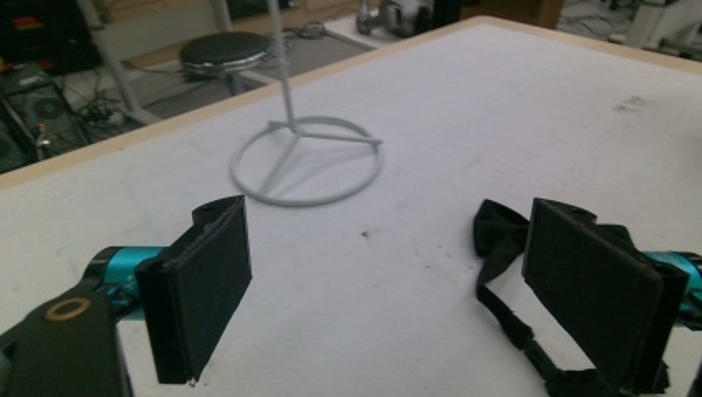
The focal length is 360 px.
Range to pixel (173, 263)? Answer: About 6.6 cm.
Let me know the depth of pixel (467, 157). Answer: About 32.6 cm.
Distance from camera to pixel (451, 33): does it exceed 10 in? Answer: Yes.
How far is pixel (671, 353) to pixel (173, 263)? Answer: About 24.5 cm.
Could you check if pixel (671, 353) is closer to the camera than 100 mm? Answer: No.
